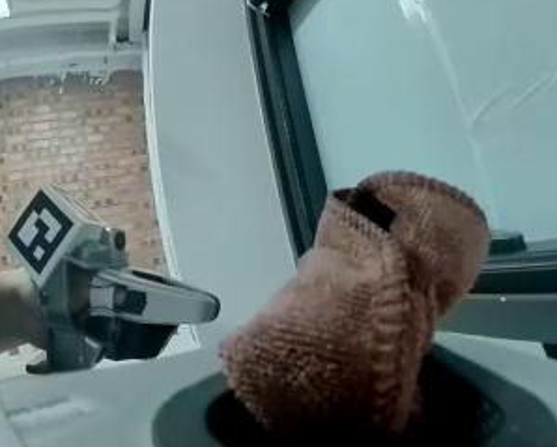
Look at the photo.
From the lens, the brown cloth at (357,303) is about 6.7 cm away.
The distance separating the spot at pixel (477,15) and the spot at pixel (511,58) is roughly 8.9 cm.
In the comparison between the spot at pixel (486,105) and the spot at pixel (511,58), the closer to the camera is the spot at pixel (511,58).
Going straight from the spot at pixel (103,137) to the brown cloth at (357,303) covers 225.6 cm.
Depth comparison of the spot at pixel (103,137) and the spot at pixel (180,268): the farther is the spot at pixel (103,137).
